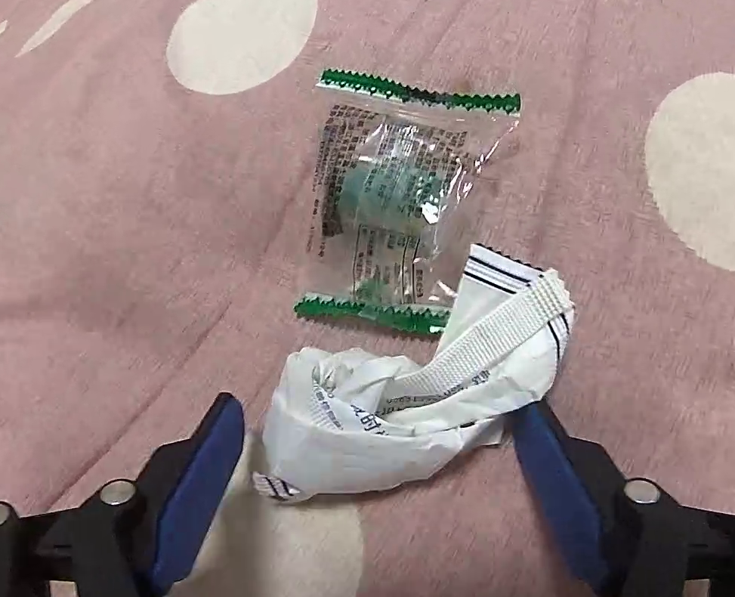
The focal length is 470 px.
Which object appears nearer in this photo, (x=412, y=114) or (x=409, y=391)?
(x=409, y=391)

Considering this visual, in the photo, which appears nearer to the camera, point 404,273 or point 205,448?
point 205,448

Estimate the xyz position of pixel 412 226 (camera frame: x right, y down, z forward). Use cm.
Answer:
(1.2, -1.9, 12.2)

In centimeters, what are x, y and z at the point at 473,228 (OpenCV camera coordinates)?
(2.8, -1.9, 12.1)

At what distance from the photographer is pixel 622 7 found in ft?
0.427

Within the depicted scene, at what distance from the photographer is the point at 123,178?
151 mm

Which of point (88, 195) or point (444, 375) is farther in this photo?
point (88, 195)

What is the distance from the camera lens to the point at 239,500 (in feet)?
0.383

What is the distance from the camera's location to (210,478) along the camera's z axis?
0.300ft

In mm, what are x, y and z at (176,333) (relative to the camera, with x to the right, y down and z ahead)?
(-59, 11, 136)

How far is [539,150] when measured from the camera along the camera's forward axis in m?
0.122

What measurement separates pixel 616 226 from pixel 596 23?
0.083 meters

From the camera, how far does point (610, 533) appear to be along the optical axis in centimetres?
6.4

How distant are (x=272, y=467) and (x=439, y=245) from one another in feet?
0.237

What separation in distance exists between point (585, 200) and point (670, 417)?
0.061 metres

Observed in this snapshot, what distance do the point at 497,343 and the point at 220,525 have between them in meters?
0.088

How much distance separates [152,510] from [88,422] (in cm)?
7.3

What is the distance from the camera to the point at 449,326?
0.355 ft

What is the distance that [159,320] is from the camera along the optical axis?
13.6cm

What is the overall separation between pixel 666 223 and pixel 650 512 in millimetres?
77

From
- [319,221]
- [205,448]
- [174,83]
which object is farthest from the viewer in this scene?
[174,83]

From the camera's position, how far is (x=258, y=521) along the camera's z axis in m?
0.114

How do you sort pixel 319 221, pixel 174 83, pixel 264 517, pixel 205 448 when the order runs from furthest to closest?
pixel 174 83 → pixel 319 221 → pixel 264 517 → pixel 205 448
